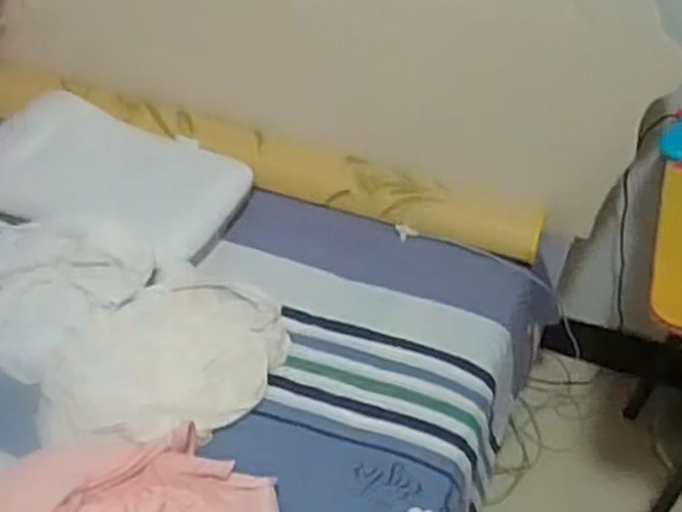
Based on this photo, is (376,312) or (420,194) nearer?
(376,312)

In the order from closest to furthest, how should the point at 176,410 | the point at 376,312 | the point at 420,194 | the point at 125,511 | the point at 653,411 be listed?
the point at 125,511 < the point at 176,410 < the point at 376,312 < the point at 420,194 < the point at 653,411

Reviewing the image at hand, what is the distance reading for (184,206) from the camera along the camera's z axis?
1.54 metres

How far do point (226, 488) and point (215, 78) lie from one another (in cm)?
96.1

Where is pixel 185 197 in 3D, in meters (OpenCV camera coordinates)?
(-0.295, -0.111, 1.569)

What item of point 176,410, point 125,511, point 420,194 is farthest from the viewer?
point 420,194

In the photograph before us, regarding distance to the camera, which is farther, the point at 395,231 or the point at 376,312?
the point at 395,231

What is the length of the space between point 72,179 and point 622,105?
1055 millimetres

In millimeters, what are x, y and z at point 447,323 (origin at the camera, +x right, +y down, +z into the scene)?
(185, 117, 1347)

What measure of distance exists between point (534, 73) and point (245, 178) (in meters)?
0.58

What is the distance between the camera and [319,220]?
1593mm

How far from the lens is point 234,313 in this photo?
131.7cm

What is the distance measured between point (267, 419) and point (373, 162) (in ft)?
1.92

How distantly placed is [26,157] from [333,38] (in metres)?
0.64

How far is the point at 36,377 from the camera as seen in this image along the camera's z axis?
1207 millimetres

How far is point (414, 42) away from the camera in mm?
1540

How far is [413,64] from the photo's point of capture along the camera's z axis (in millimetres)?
1550

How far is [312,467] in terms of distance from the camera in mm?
1184

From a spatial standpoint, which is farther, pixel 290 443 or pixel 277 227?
pixel 277 227

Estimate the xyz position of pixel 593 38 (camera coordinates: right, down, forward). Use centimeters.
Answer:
(45.3, -38.7, 140.9)

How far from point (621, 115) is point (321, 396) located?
75.8 centimetres

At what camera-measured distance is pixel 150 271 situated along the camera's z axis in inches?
54.39

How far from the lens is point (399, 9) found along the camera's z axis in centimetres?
153.4
